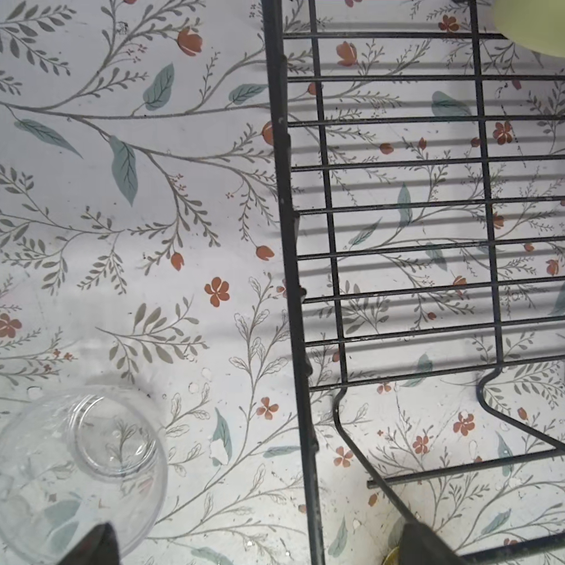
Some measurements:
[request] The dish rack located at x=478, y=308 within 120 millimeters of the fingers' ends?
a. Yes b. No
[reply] b. No
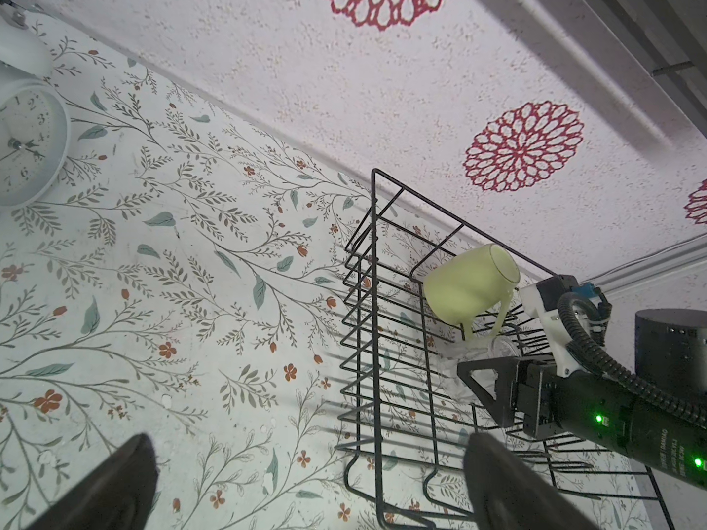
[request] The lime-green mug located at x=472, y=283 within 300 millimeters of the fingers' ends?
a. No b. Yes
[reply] a. No
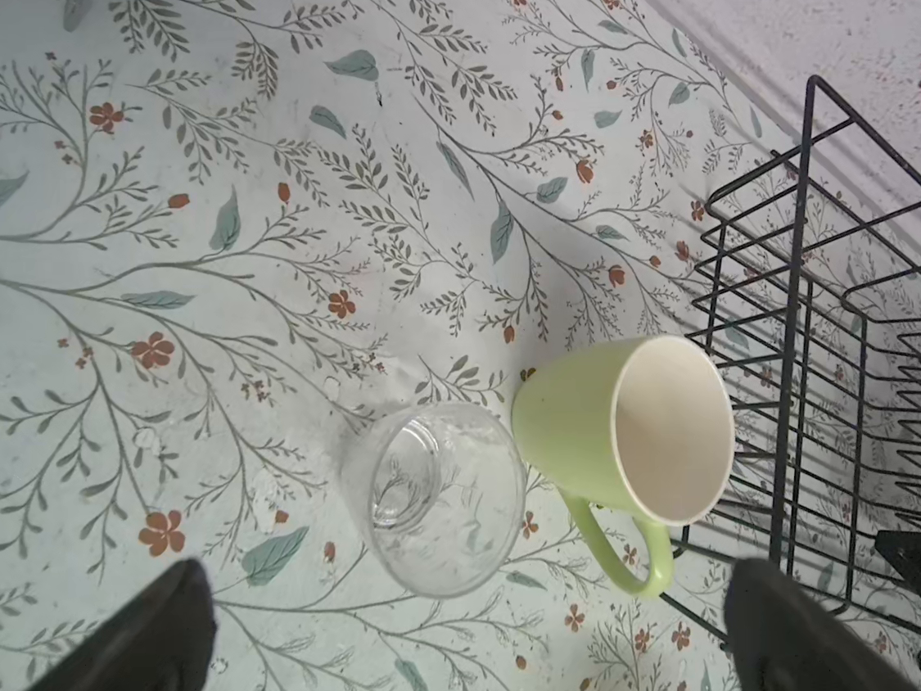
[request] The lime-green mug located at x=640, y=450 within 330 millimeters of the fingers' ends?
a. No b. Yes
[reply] b. Yes
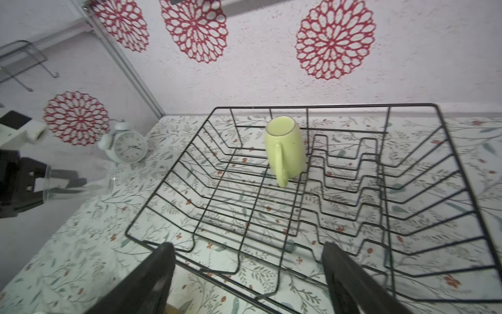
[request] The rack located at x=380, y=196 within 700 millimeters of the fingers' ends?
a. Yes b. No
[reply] a. Yes
